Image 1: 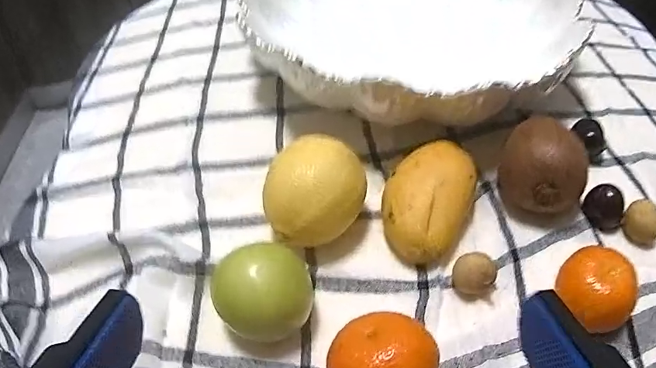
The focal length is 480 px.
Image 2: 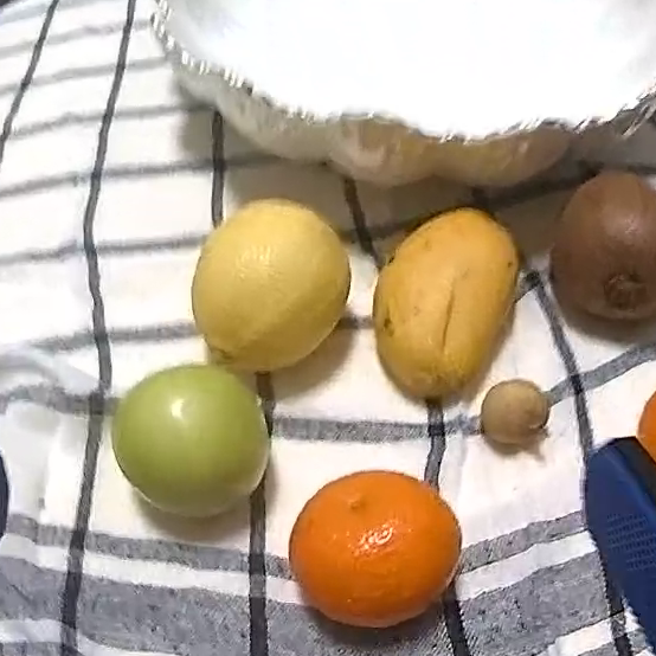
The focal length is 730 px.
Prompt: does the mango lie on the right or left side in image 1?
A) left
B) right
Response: B

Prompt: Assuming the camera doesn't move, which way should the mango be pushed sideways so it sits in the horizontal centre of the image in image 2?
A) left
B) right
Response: A

